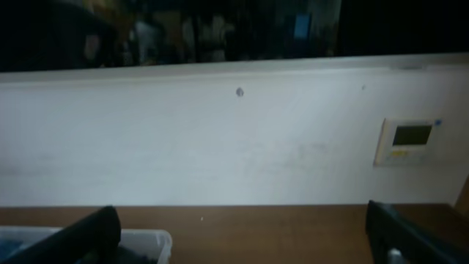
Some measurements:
<question>After a 100 millimetres push forward along its pointing axis, is the end effector still shy of the container near (150, 242)? (Y/N)</question>
<answer>Y.</answer>
<question>To point the jaws dead-on at the container near (150, 242), how much should they move horizontally and vertically in the gripper frame? In millimetres, please. No need to be exact. Write numbers in words.</question>
<answer>Left one hundred fifty-two millimetres; down two hundred ninety-five millimetres.</answer>
